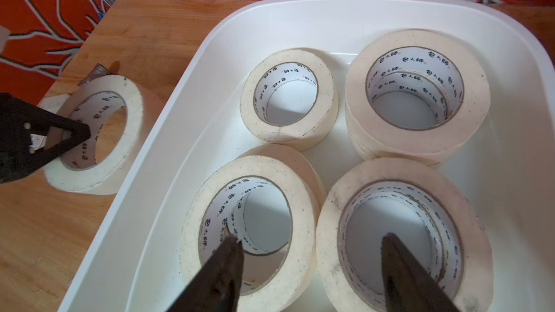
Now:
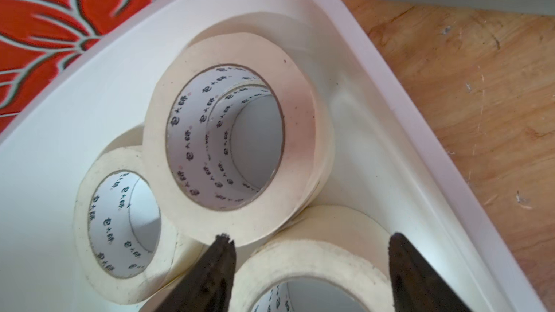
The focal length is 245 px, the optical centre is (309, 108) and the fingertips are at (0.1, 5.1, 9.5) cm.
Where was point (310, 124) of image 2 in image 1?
[479, 117]
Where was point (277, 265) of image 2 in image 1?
[408, 172]
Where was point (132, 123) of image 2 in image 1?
[322, 47]
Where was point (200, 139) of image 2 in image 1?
[373, 83]
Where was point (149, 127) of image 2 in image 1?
[365, 52]
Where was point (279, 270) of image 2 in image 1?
[407, 176]
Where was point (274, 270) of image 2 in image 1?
[404, 173]
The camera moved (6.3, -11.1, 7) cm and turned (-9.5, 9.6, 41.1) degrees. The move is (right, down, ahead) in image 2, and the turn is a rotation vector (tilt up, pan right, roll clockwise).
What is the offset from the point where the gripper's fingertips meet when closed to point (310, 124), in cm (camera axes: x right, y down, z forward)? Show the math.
Match in image 1: (479, 117)
Lens distortion: small
Without the rotation = (479, 117) rotated by (9.5, -9.6, -41.1) degrees = (386, -15)
Shift in y = -15 − 124 = -139 px
Pixels from centre = -15 − 108 = -123 px
Depth = (focal length × move down − pixels from centre × move ahead) ÷ shift = (245 × (-11.1) − (-123) × 7) ÷ (-139) = (-2719.5 − (-861)) ÷ (-139) = -1858.5 ÷ (-139) = 13.4 cm
Right of the camera = (x − centre x) × depth ÷ focal length = (310 − 309) × 13.4 ÷ 245 = 0.1 cm
Down from the camera = (y − centre y) × depth ÷ focal length = (124 − 108) × 13.4 ÷ 245 = 0.9 cm
From the fingertips = (right, down, depth) − fingertips = (0.1, 0.9, 13.4) − (0.1, 5.1, 9.5) = (0.0, -4.2, 3.9) cm
Would the fingertips close on that exact spot? no
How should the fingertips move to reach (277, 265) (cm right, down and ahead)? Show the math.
Match in image 1: (408, 172)
Lens distortion: small
Without the rotation = (408, 172) rotated by (9.5, -9.6, -41.1) degrees = (368, 69)
Shift in y = 69 − 265 = -196 px
Pixels from centre = 69 − 108 = -39 px
Depth = (focal length × move down − pixels from centre × move ahead) ÷ shift = (245 × (-11.1) − (-39) × 7) ÷ (-196) = (-2719.5 − (-273)) ÷ (-196) = -2446.5 ÷ (-196) = 12.5 cm
Right of the camera ≈ -1.6 cm
Down from the camera ≈ 7.4 cm
From the fingertips = (right, down, depth) − fingertips = (-1.6, 7.4, 12.5) − (0.1, 5.1, 9.5) = (-1.7, 2.3, 3.0) cm
Would the fingertips close on that exact spot? no
